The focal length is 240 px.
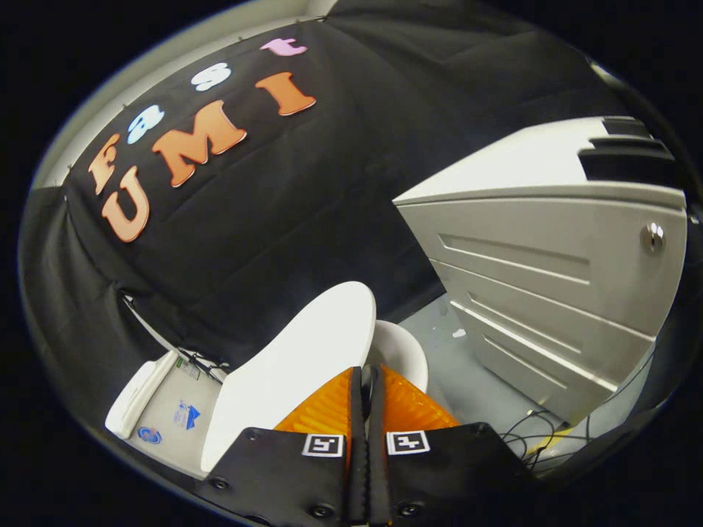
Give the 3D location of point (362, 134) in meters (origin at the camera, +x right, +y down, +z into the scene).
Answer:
(0.035, -0.559, 0.763)

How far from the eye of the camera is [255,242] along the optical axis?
2.770 ft

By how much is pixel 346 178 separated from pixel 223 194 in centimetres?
47.3

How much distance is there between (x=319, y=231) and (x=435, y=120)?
0.713m

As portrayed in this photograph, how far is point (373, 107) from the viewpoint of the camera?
0.730 m

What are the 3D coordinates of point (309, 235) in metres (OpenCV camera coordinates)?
(-0.157, -0.120, 0.862)

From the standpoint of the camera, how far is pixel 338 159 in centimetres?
78.7

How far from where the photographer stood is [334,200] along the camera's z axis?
0.833m

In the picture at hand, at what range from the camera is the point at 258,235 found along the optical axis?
83.7 centimetres

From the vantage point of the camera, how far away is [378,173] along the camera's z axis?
0.820 meters

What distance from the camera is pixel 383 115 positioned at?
0.742m

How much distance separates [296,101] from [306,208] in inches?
20.54

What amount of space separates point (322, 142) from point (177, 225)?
69.6 cm

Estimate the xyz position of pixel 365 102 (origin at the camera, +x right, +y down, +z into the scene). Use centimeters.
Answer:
(4.0, -73.2, 72.1)

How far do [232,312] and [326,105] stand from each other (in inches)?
41.35

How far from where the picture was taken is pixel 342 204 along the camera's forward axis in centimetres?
84.2

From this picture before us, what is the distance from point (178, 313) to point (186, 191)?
651mm

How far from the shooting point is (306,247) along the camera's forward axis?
2.868ft
